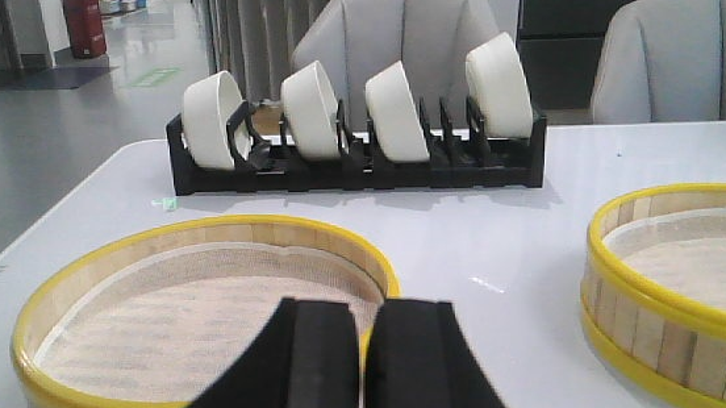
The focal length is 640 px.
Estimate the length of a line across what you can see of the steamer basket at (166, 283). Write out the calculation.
Physical size ≈ 21.7 cm
Edges: (24, 386), (366, 241)
Apparent size = √((366 − 24)² + (386 − 241)²) = 371 px
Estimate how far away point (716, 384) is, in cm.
35.4
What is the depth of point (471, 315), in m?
0.47
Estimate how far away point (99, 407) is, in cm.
30.1
